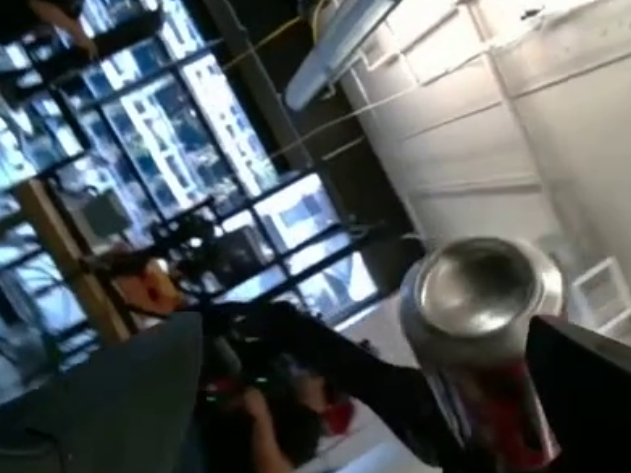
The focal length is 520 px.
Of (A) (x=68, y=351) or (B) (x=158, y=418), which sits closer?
(B) (x=158, y=418)

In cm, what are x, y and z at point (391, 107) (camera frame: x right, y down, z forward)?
(59.4, -101.0, 411.2)

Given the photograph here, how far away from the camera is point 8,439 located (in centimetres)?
5.6

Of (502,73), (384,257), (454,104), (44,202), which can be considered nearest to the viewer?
(44,202)

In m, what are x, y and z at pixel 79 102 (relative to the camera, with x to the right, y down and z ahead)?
(-1.566, -0.890, 3.470)

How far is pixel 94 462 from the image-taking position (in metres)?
0.06

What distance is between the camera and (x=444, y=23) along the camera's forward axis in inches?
125.10

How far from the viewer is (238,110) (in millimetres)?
3788

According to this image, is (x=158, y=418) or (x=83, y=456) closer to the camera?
(x=83, y=456)

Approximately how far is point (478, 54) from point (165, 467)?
323.9 centimetres

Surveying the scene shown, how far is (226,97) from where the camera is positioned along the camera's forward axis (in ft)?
12.36

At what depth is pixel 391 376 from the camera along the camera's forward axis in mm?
473

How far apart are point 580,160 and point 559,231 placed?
19.41 inches

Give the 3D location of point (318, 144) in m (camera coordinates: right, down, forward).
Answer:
(0.026, -0.725, 4.149)

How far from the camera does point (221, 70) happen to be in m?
3.88

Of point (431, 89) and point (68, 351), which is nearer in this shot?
point (68, 351)

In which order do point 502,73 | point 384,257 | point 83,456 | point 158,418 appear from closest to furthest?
point 83,456 → point 158,418 → point 502,73 → point 384,257

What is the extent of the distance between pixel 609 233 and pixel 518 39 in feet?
3.72

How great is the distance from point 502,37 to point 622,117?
2.424ft

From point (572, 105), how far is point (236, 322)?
259.9 centimetres

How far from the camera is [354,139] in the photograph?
13.986 feet

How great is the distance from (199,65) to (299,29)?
0.92m

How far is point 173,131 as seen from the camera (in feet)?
11.95
